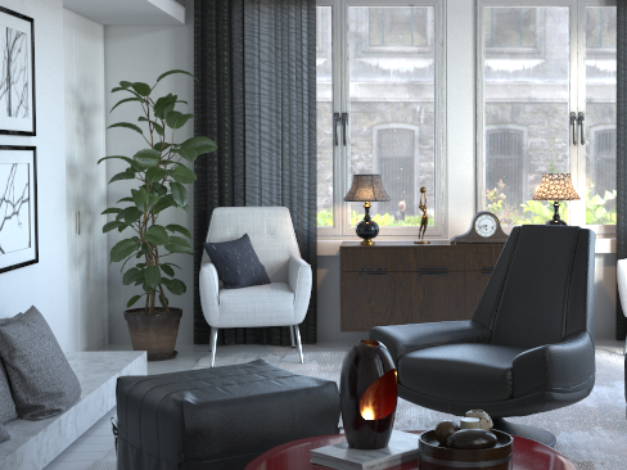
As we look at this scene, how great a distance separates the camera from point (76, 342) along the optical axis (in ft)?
20.8

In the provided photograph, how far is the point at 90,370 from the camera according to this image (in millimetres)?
5276

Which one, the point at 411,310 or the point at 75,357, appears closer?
the point at 75,357

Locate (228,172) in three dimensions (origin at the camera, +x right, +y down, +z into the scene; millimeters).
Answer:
(-492, -365, 6745)

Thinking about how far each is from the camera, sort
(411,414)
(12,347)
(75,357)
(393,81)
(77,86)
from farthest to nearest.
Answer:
(393,81) → (77,86) → (75,357) → (411,414) → (12,347)

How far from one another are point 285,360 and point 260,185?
1.11 metres

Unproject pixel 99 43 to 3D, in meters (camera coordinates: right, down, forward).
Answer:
(-1.24, -1.12, 6.81)

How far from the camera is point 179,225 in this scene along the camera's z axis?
648cm

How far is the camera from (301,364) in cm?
613

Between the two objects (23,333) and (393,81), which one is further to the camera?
(393,81)

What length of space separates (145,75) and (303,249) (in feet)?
4.58

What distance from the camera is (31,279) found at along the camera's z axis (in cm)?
525

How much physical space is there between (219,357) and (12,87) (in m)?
2.09

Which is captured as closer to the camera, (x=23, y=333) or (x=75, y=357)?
(x=23, y=333)

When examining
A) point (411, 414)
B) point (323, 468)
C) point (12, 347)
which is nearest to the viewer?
point (323, 468)

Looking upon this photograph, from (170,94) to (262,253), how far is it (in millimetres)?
1037

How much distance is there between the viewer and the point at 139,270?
6381 millimetres

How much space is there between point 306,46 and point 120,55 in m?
1.11

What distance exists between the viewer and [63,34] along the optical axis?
610 cm

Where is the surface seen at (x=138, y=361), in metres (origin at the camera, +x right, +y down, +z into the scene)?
(-0.83, 0.60, 5.59)

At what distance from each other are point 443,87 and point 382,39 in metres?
0.47

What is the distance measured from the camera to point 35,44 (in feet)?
17.4

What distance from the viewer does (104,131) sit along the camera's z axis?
6.89m
